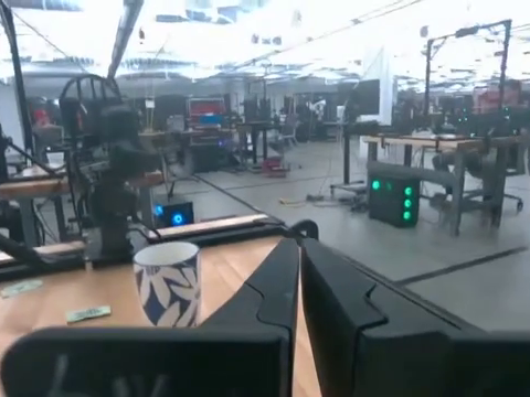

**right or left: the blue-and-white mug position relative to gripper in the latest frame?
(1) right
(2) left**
(2)

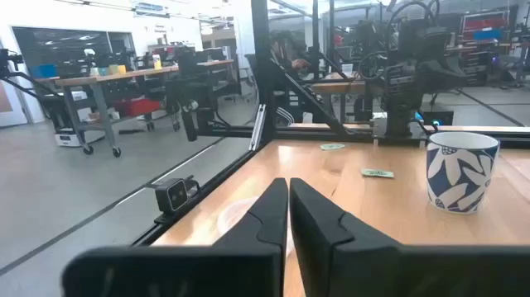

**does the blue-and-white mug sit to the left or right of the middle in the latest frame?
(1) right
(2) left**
(1)

